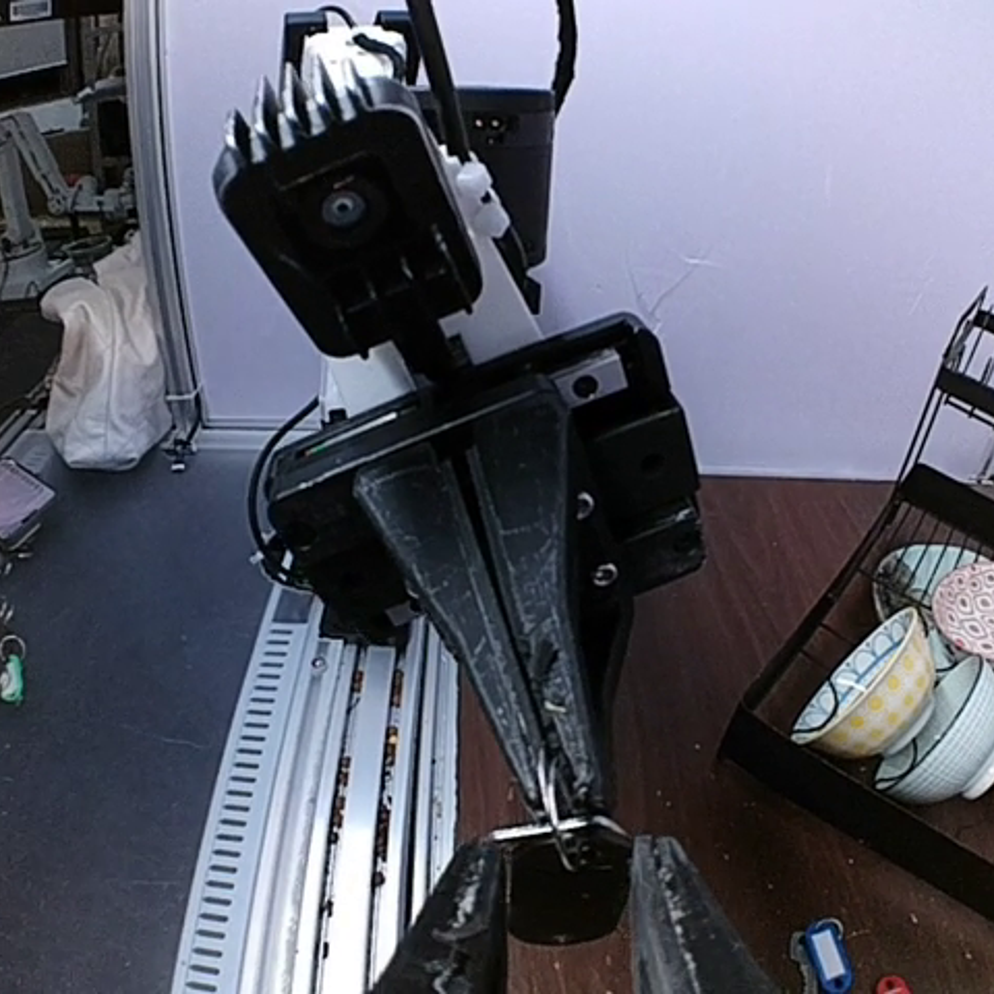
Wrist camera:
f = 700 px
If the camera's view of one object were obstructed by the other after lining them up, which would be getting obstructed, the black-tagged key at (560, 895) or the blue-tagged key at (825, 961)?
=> The blue-tagged key.
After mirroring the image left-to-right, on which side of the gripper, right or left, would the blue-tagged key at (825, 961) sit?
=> Left.
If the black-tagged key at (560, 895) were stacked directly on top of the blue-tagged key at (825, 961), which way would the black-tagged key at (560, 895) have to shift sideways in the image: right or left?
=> Right.
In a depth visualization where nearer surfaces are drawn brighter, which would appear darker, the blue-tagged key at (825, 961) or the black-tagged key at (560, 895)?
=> The blue-tagged key.
